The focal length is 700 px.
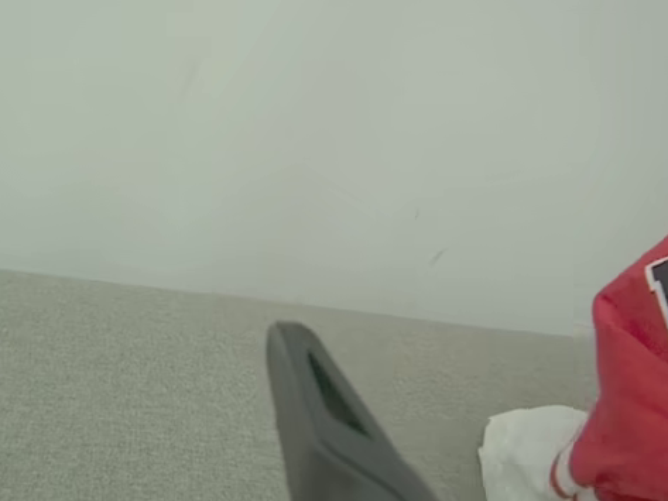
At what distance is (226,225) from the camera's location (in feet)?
1.994

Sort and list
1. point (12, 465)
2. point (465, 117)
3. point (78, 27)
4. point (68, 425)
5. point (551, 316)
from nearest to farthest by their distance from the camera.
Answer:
point (12, 465), point (68, 425), point (78, 27), point (465, 117), point (551, 316)

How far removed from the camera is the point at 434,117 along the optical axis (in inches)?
24.68

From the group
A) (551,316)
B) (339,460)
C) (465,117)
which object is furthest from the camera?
(551,316)

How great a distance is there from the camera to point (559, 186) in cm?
68.0

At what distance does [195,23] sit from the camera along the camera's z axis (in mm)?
546

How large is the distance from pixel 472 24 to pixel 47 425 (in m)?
0.478

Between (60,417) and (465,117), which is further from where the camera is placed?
(465,117)

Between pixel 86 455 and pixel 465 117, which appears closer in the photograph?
pixel 86 455

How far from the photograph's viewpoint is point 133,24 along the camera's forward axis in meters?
0.532

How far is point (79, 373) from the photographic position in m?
0.313

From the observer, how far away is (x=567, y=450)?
268 mm

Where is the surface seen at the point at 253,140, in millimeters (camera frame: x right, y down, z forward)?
(-67, -93, 589)

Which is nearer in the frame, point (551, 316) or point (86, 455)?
point (86, 455)

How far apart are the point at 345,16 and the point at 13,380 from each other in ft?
1.333

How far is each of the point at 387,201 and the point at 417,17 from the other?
150mm

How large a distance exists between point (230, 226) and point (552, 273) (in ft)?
0.974

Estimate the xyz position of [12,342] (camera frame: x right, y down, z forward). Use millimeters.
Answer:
(-159, 46, 323)

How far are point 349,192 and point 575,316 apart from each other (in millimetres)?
252

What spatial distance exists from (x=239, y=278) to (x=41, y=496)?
399 millimetres

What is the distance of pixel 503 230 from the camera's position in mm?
681

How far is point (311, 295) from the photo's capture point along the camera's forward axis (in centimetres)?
65.2

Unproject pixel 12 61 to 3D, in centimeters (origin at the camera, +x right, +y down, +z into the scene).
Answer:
(-25.1, -15.5, 51.2)
